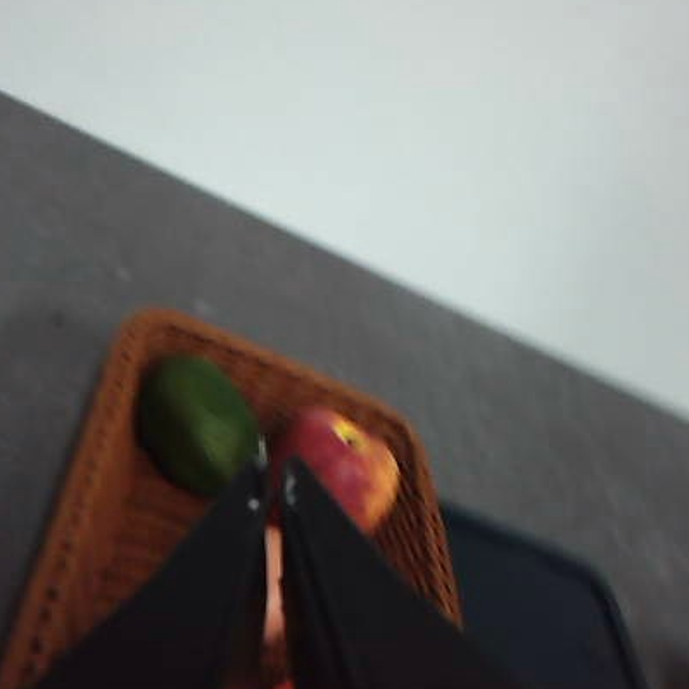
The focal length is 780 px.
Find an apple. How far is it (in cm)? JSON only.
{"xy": [353, 463], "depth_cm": 39.7}
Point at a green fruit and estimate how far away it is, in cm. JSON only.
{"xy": [199, 429], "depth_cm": 40.2}
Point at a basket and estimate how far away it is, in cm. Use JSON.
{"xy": [118, 518], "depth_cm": 38.3}
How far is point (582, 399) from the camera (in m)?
0.812
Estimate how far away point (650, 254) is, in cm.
78.9
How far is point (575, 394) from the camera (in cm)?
81.3
